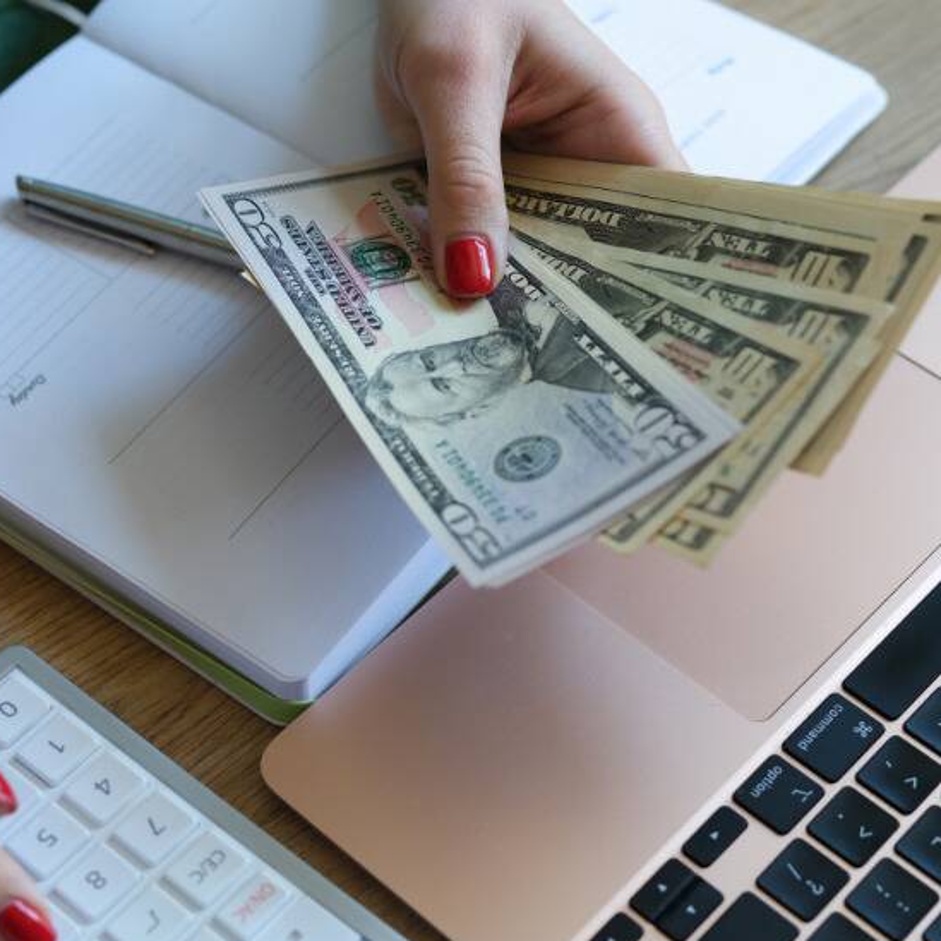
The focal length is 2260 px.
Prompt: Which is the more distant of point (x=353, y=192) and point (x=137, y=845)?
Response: point (x=353, y=192)

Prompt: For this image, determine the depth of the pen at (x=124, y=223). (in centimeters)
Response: ~75.8 cm

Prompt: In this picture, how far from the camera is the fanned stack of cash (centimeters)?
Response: ~69.5 cm

